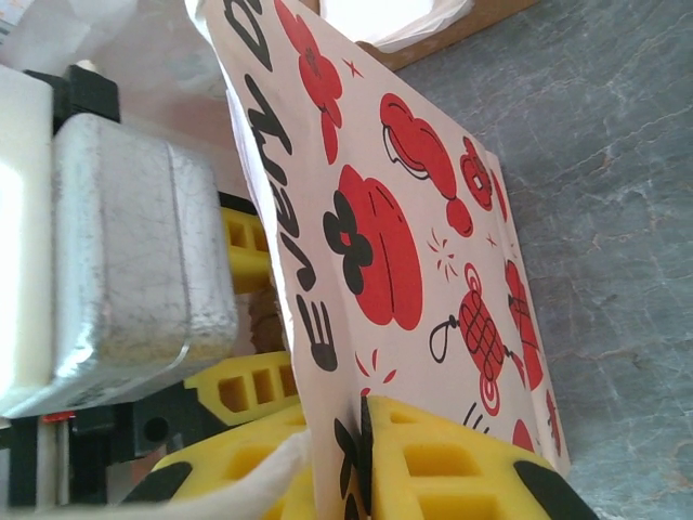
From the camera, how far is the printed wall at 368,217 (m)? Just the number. 0.127
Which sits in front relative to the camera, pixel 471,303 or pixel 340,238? pixel 340,238
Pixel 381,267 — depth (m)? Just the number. 0.126
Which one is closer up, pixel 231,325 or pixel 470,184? pixel 231,325
